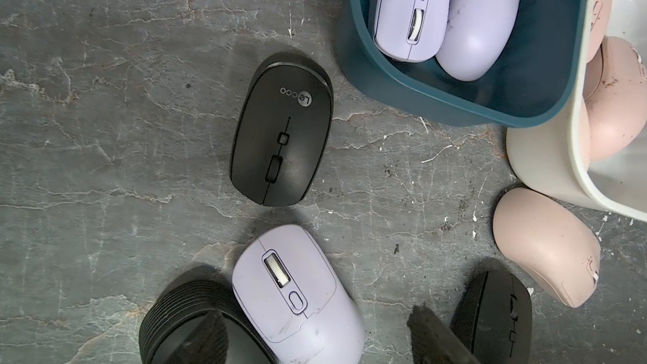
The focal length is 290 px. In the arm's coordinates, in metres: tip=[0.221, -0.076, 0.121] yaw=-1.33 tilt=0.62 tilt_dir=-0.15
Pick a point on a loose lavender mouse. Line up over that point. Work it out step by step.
Loose lavender mouse: at (297, 306)
Going straight down, the gripper lands at: (283, 270)
Gap right in the picture ≈ 0.009 m
Gap up in the picture ≈ -0.019 m
Picture right, in the arm's axes = (cos(yaw), sin(yaw)) = (cos(-1.33), sin(-1.33)) = (0.238, -0.971)
Picture up, in the arm's axes = (-sin(yaw), cos(yaw)) = (0.971, 0.238)
Move = gap right * picture right + gap up * picture up = 0.009 * (0.238, -0.971) + (-0.019) * (0.971, 0.238) = (-0.016, -0.013) m
Target = tip + move = (0.221, -0.076) + (-0.016, -0.013) = (0.205, -0.089) m
Distance to move = sqrt((-0.016)^2 + (-0.013)^2) = 0.021 m
Lined up before the move (within 0.02 m)? 0.021 >= 0.02, so no
